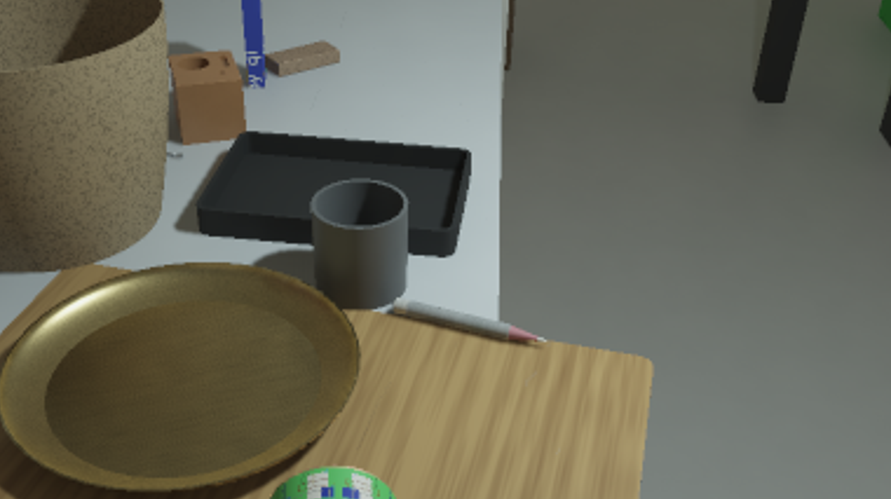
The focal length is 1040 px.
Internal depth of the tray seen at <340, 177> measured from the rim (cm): 1.9
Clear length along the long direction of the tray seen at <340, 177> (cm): 19.2
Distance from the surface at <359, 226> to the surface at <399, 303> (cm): 7.6
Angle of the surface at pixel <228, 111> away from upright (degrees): 0
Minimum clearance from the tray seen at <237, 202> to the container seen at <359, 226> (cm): 1.0
